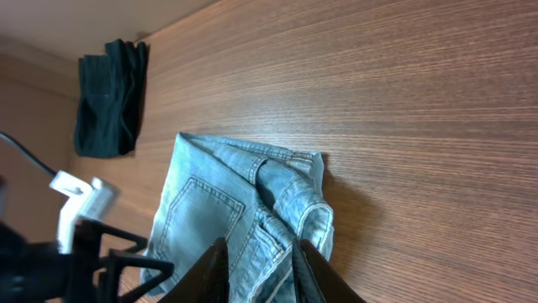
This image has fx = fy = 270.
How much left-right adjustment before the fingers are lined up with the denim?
left: 2.8 centimeters

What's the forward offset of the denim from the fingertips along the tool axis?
17.4 centimeters

